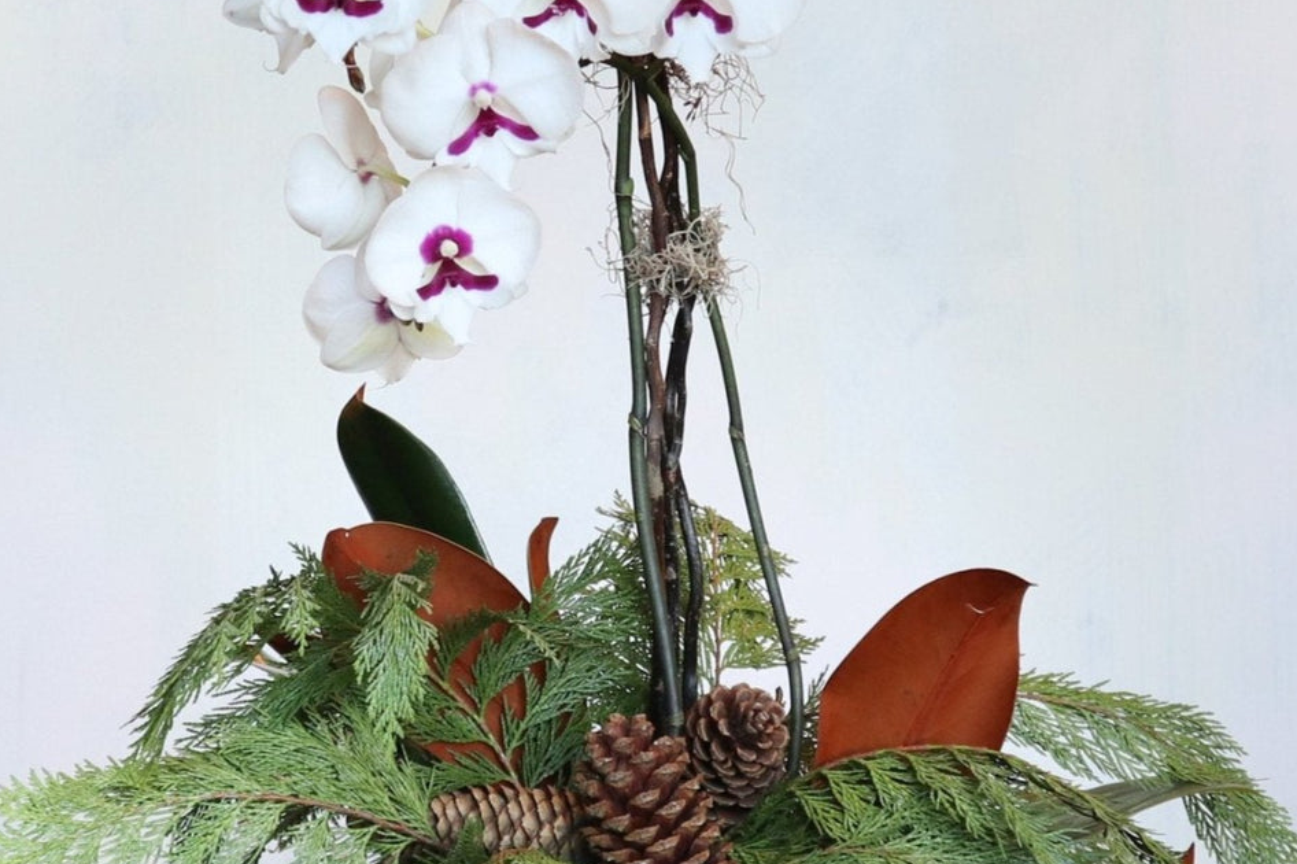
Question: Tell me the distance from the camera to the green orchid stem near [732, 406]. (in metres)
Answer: 1.57

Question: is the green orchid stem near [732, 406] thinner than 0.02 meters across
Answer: Yes.

